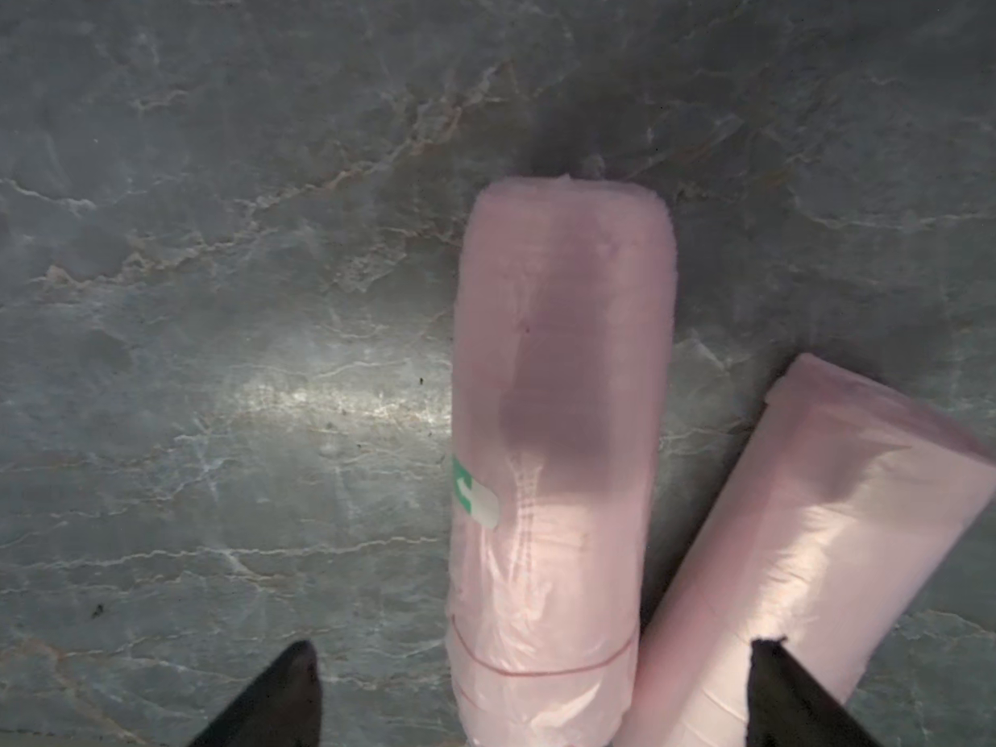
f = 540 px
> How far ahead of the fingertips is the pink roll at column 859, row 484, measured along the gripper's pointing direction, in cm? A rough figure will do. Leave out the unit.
3
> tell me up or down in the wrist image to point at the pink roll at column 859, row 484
up
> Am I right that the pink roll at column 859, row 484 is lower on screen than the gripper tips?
no
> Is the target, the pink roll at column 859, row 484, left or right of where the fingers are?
right
